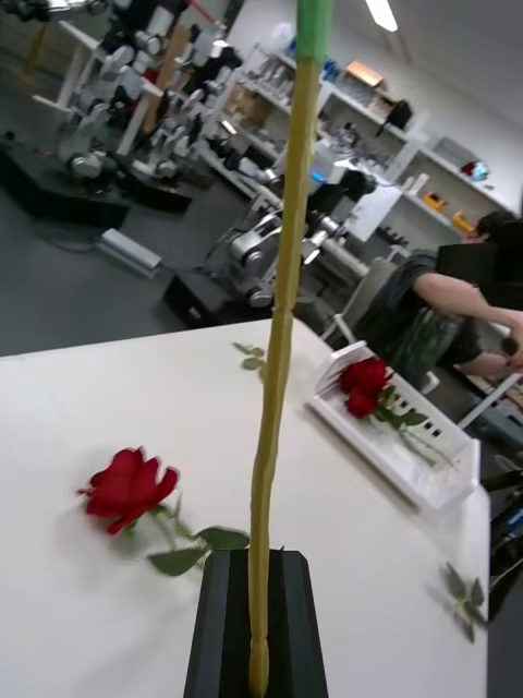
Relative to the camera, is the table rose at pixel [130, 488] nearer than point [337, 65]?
Yes
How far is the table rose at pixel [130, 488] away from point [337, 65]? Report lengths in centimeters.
649.1 cm
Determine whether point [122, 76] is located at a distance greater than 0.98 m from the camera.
Yes
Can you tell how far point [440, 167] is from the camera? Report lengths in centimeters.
520.0 cm
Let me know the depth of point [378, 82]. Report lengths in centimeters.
534.8 cm
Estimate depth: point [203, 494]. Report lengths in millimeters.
549 mm
